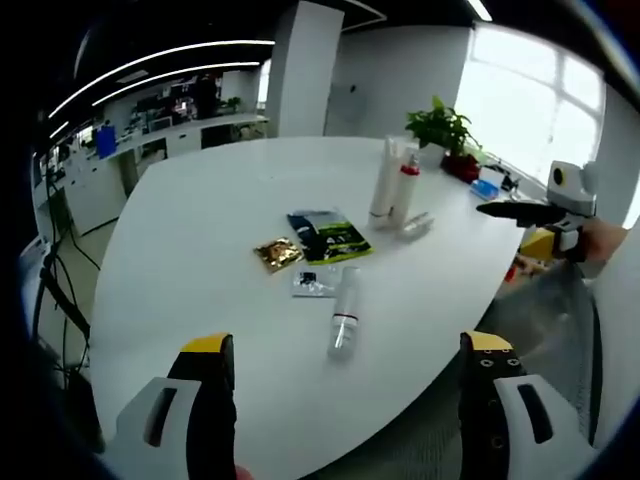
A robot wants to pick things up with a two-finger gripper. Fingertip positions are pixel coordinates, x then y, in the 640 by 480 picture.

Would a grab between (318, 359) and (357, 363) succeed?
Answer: No

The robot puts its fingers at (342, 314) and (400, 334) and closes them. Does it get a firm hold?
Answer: No

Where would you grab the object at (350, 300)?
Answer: [[325, 308], [363, 314]]

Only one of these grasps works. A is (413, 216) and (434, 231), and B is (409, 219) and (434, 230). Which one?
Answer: A

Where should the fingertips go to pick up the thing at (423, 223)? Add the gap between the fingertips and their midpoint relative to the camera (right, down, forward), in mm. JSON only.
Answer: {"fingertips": [[411, 215], [432, 235]], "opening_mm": 77, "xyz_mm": [183, -47, 450]}

